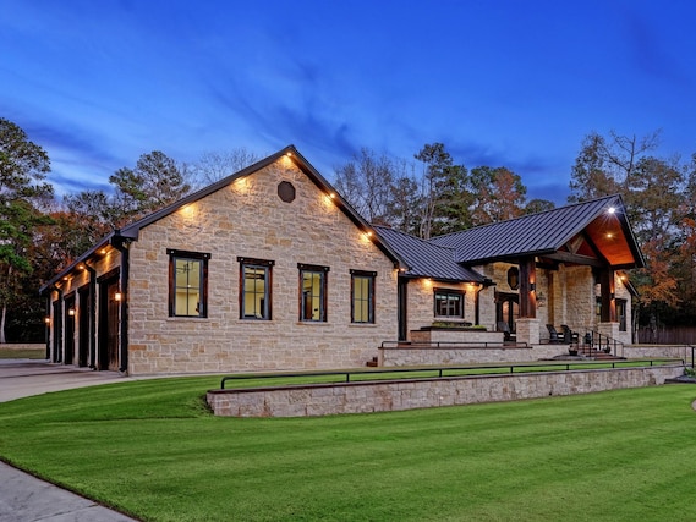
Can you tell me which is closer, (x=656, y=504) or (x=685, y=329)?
(x=656, y=504)

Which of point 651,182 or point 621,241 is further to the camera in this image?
point 651,182

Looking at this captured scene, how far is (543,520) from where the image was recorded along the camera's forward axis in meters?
5.02

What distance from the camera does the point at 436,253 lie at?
28.7 meters

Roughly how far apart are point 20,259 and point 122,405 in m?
39.9

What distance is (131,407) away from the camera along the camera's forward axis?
10215 millimetres

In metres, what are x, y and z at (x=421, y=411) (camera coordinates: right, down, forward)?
(1.52, 3.11, 12.22)

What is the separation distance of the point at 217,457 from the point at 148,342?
10432 mm

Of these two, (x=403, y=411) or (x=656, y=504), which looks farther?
(x=403, y=411)

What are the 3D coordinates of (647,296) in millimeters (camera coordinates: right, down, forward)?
(21535, 2548, 42406)

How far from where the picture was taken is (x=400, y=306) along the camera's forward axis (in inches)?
969

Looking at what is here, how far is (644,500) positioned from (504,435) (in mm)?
3387

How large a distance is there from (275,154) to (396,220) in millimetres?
31410

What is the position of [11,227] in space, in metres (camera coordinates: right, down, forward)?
(-25.00, -2.46, 44.22)

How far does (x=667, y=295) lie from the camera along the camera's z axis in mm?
42956

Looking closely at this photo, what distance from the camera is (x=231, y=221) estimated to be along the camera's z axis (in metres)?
18.4

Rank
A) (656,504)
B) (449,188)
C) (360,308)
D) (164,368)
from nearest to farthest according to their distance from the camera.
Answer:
1. (656,504)
2. (164,368)
3. (360,308)
4. (449,188)

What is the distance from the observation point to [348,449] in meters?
7.64

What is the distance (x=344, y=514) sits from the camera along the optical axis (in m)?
4.95

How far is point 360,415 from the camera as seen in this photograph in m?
11.6

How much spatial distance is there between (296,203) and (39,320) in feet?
125

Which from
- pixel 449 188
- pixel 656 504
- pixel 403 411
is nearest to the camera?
pixel 656 504

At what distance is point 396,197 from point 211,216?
32.7 m
